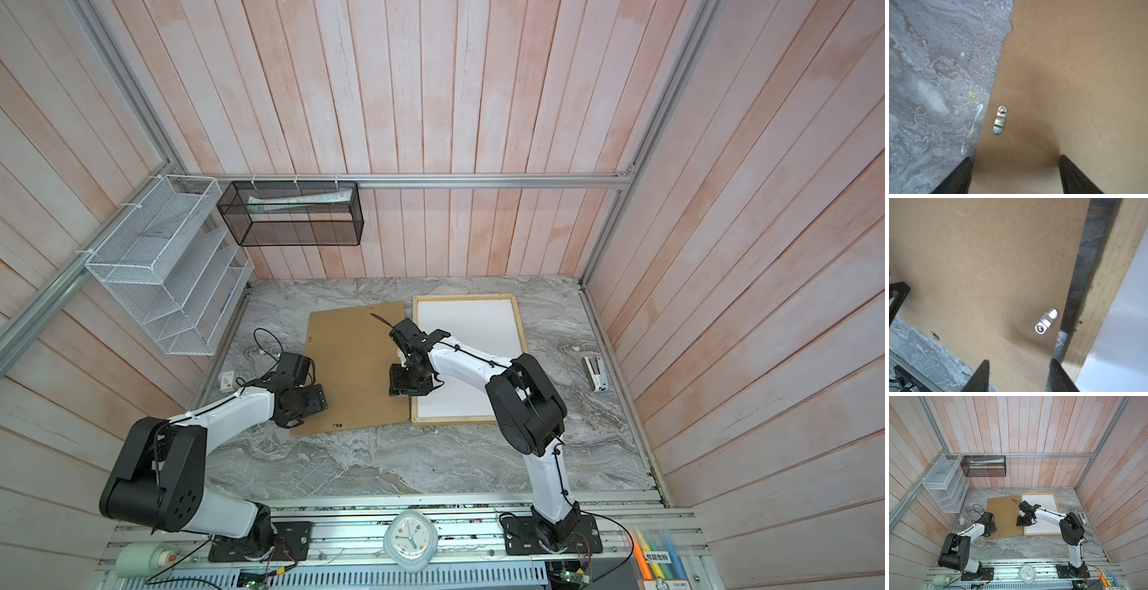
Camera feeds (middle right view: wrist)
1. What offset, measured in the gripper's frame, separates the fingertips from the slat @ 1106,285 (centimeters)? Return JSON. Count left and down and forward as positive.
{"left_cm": -5.3, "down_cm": -6.2, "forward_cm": 0.4}
